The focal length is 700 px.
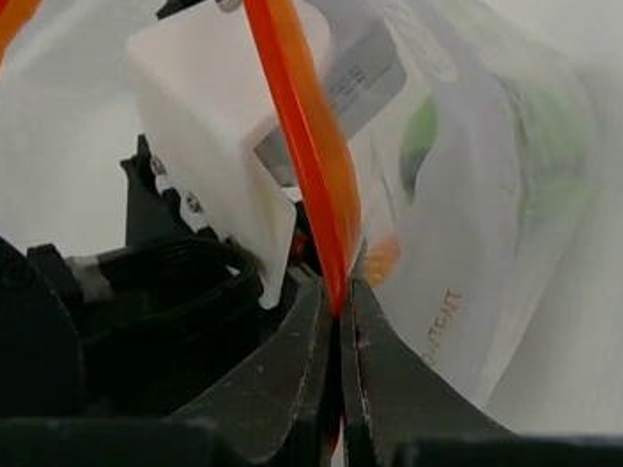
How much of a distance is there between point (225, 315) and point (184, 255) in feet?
0.064

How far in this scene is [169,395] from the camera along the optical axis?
0.176 metres

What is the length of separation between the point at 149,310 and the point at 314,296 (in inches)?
2.54

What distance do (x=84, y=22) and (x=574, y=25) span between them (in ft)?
0.878

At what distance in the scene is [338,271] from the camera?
0.417 feet

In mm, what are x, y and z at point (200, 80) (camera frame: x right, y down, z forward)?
(-24, -33, 150)

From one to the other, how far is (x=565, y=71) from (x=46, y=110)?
375 millimetres

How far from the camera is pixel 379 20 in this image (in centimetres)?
15.7

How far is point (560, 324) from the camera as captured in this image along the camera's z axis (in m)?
0.324

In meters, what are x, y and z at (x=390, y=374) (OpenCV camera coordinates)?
(0.011, 0.019, 0.093)

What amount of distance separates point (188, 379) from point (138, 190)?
6.3 cm

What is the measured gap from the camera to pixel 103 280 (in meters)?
0.174

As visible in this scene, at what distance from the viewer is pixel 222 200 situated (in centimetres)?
16.9

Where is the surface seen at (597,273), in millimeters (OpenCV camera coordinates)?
(136, 19, 322)

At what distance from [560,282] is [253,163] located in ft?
0.743

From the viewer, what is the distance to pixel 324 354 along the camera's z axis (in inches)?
3.99

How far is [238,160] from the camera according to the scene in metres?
0.148

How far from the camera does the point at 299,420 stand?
0.077 meters
